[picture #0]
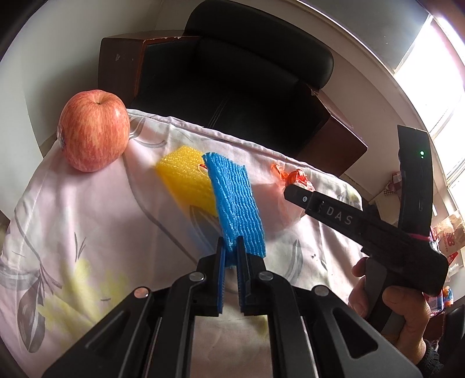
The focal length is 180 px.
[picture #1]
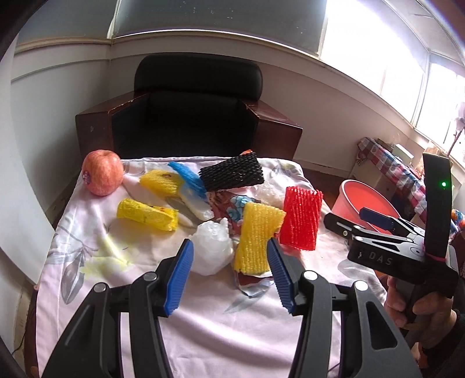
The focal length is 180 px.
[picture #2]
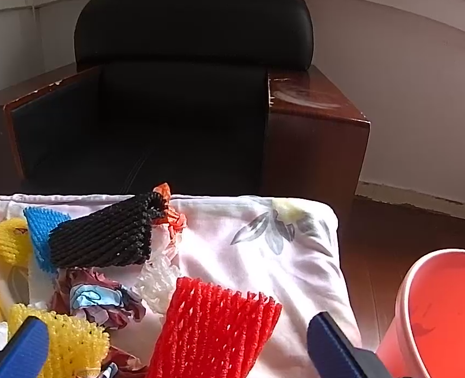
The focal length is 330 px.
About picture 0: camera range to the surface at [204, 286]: 7.5 cm
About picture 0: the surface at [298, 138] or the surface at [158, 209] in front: The surface at [158, 209]
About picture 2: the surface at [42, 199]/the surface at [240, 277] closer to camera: The surface at [240, 277]
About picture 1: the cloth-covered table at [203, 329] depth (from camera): 14.5 cm
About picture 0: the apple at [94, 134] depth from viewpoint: 11.1 cm
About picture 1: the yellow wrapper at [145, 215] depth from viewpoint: 21.8 cm
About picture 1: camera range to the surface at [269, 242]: 11.1 cm
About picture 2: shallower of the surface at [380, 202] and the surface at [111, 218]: The surface at [111, 218]
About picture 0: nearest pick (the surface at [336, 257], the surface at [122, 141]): The surface at [122, 141]
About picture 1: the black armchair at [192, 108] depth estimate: 90.9 cm
